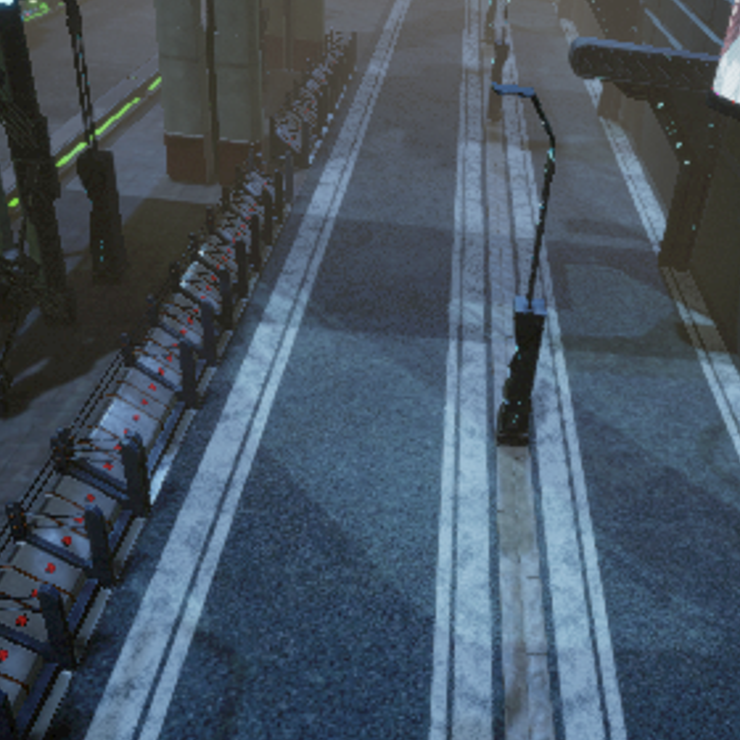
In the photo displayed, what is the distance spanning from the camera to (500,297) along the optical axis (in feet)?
58.3

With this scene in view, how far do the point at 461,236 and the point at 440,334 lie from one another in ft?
15.2

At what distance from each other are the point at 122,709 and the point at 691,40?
19516 millimetres

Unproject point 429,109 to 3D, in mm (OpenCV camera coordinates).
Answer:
(2181, -8794, 28530)

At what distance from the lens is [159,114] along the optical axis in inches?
1023

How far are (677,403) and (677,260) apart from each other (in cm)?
585

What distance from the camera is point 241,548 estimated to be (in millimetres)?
11794

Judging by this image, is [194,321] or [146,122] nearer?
[194,321]

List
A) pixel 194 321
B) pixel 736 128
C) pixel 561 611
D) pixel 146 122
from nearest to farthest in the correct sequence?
1. pixel 561 611
2. pixel 194 321
3. pixel 736 128
4. pixel 146 122

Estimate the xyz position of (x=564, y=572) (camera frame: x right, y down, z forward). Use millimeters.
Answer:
(2715, 2773, 11370)

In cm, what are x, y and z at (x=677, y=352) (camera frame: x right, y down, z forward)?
(626, -36, 1622)

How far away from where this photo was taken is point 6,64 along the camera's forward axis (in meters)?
13.7

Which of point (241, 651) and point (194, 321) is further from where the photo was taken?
point (194, 321)

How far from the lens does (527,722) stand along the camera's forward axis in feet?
31.1

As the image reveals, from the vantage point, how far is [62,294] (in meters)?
15.7

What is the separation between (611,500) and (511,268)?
7737mm

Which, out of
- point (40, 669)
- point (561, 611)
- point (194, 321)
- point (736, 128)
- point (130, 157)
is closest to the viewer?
point (40, 669)

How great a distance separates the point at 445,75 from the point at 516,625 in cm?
2619

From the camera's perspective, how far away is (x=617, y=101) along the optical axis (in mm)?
28876

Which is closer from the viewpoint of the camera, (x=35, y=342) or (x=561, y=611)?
(x=561, y=611)

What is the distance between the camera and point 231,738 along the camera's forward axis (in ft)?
31.2

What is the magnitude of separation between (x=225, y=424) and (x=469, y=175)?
41.3 feet

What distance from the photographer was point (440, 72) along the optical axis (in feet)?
107
